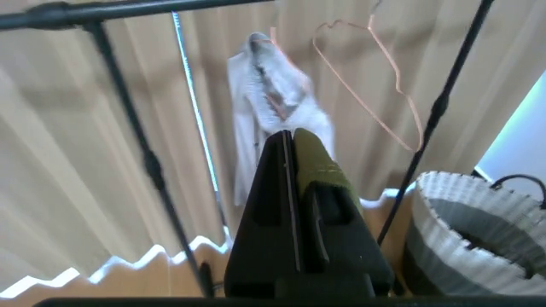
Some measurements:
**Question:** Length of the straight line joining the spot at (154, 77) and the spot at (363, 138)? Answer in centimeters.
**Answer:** 79.3 cm

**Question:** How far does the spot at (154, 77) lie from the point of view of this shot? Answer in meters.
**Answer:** 0.742 m

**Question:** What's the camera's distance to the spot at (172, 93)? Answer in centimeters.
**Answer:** 73.1 cm

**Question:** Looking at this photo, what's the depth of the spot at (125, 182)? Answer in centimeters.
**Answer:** 97.3 cm

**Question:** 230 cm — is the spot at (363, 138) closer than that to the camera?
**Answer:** yes

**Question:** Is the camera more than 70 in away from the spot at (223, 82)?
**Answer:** no

